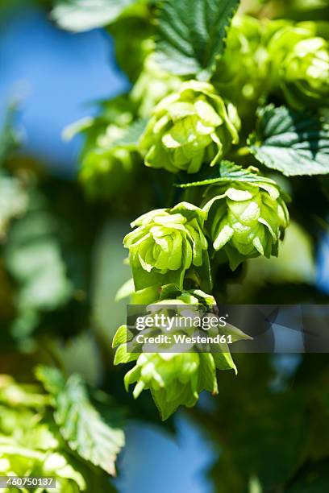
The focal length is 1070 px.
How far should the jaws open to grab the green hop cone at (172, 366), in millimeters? approximately 35 millimeters
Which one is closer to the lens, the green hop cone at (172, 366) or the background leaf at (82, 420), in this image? the green hop cone
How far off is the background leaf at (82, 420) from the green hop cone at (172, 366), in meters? approximately 0.080 meters
